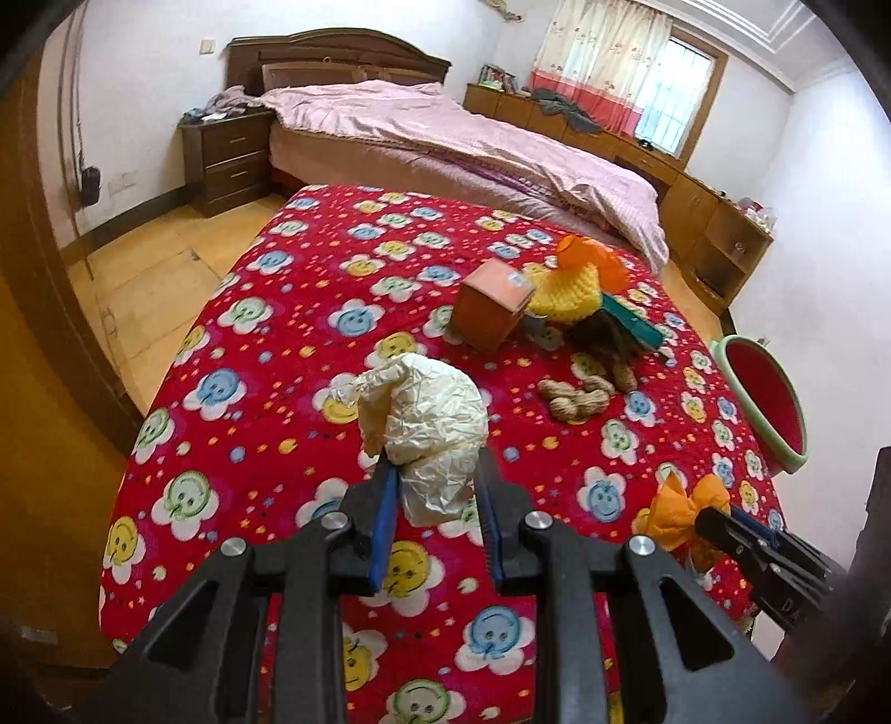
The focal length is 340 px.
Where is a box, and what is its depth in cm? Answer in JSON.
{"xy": [493, 295], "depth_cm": 22.6}
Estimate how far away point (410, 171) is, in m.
1.080
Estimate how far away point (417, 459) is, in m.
0.105
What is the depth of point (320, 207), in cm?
37.3
